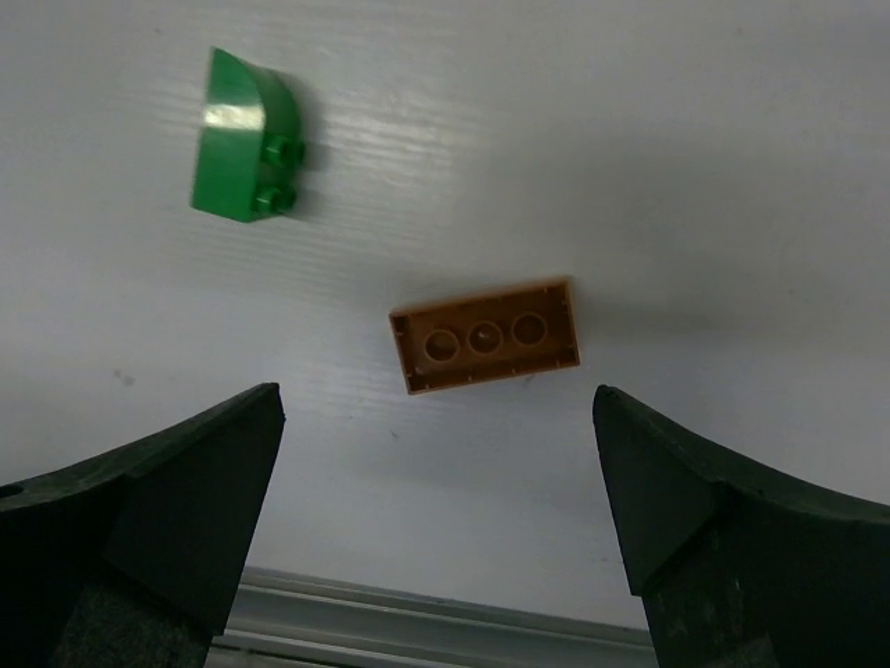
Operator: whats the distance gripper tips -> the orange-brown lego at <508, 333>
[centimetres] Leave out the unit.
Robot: 5.8
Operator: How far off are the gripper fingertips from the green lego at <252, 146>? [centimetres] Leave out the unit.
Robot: 9.4
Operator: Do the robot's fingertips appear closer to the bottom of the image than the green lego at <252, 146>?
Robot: yes
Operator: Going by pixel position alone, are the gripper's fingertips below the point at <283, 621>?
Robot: no
